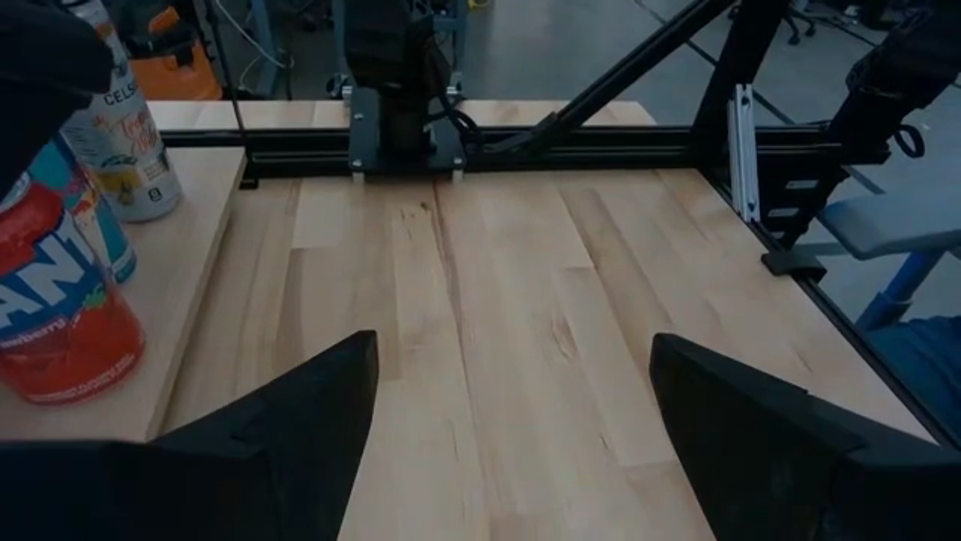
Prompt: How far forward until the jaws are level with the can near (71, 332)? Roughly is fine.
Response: approximately 11 cm

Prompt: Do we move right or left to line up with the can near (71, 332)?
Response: left

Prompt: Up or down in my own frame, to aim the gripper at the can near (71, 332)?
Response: down

